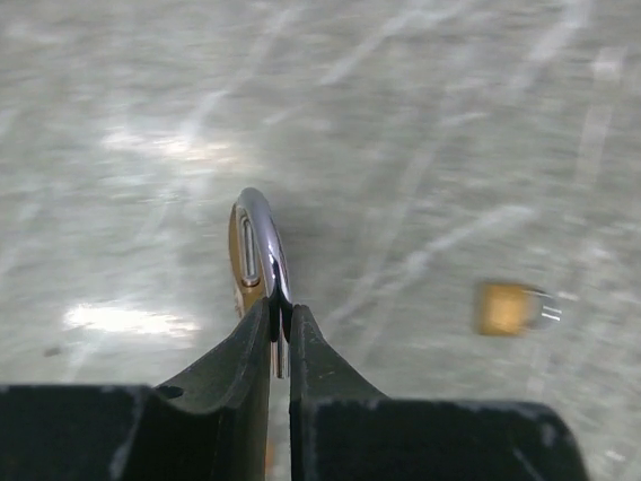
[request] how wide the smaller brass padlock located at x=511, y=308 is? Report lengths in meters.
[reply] 0.037 meters
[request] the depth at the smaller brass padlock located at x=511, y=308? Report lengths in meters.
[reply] 0.302 meters
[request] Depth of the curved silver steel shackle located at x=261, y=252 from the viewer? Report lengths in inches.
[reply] 5.3 inches
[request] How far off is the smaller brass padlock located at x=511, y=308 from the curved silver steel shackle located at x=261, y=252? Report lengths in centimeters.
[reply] 23.1 centimeters
